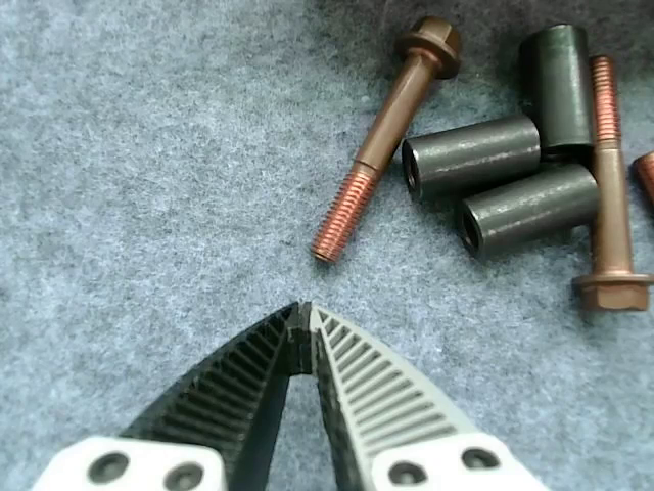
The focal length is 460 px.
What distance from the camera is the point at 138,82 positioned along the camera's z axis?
5.00 inches

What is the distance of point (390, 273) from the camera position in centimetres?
12.6

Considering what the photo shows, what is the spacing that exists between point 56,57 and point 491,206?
0.401ft

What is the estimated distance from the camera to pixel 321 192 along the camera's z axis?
0.416 feet

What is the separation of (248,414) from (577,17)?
0.136 metres

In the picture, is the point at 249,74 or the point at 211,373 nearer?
the point at 211,373

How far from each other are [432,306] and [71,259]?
97mm

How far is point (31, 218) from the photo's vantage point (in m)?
0.124

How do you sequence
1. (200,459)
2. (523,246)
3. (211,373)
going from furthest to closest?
(523,246)
(211,373)
(200,459)

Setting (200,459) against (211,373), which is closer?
(200,459)

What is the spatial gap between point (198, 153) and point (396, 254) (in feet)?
0.198

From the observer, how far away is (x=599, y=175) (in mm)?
123

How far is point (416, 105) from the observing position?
0.124 metres

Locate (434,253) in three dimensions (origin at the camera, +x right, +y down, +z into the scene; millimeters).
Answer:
(32, 4, 127)

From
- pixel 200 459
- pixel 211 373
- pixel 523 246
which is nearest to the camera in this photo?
pixel 200 459

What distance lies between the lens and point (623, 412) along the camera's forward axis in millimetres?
125

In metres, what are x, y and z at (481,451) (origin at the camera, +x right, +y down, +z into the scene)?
(0.026, 0.033, 0.073)

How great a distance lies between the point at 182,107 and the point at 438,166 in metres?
0.070

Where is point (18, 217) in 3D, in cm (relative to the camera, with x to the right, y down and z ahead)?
(-8.0, -0.6, 12.3)

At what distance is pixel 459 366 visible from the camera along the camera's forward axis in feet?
0.409

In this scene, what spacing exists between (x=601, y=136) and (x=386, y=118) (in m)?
0.057

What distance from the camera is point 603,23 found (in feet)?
0.429
